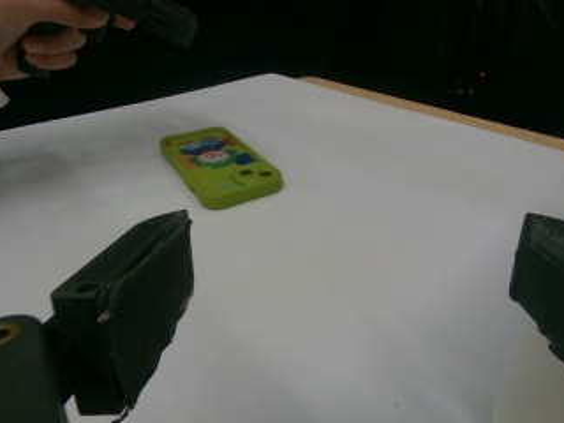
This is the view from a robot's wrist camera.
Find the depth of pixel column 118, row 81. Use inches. 42.7
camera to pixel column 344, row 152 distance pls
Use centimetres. 40.6
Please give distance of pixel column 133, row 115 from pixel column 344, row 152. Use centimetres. 29.6
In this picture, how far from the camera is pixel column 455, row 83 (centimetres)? 172.5
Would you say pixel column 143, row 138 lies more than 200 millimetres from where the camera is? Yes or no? Yes.
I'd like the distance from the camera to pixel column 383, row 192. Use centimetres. 33.2
